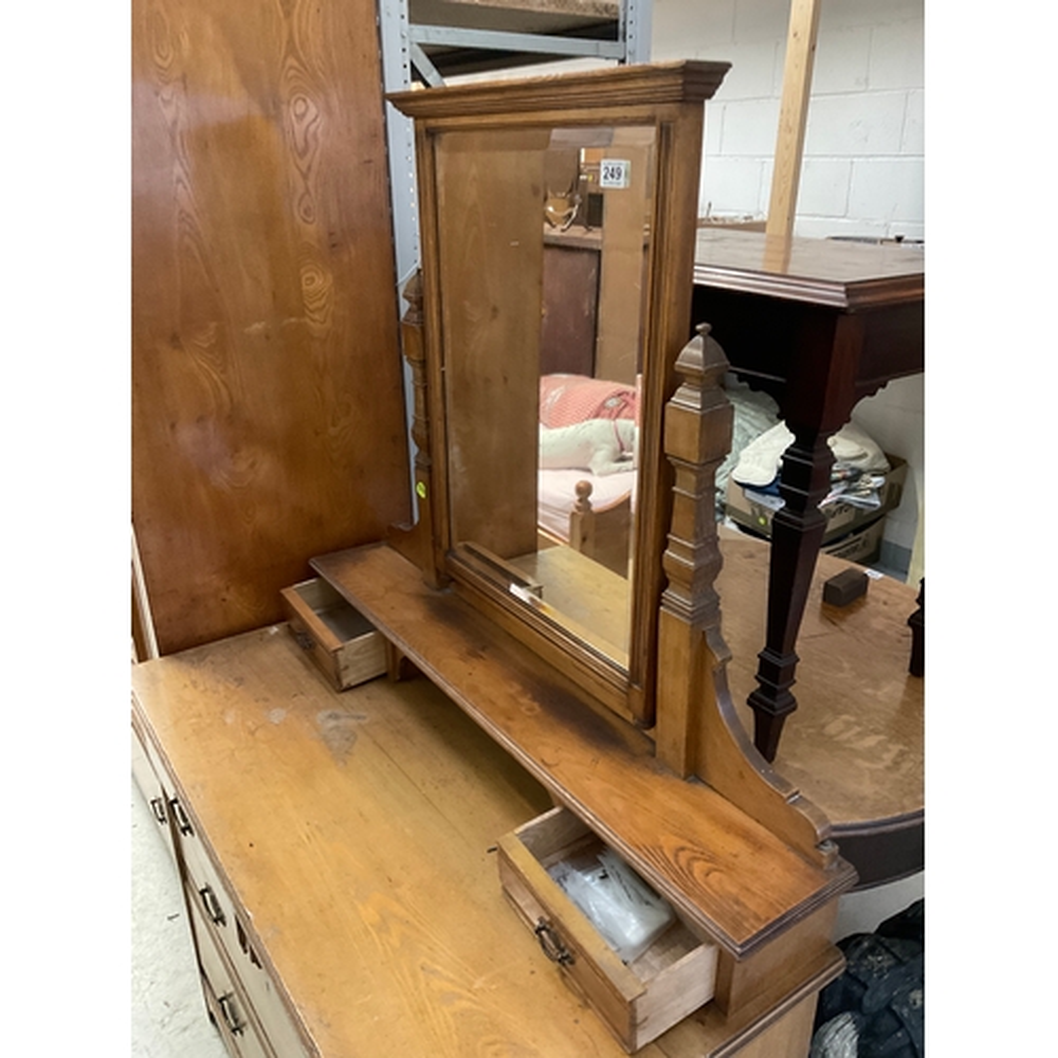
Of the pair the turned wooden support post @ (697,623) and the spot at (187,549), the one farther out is the spot at (187,549).
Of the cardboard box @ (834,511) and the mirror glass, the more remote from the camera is the cardboard box.
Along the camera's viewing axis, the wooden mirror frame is 1.3 m out.
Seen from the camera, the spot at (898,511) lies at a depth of 3.5 m.
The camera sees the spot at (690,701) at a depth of 1.4 m.
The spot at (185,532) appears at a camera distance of 1.9 m.
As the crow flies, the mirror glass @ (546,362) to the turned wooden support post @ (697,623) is 0.5 m.
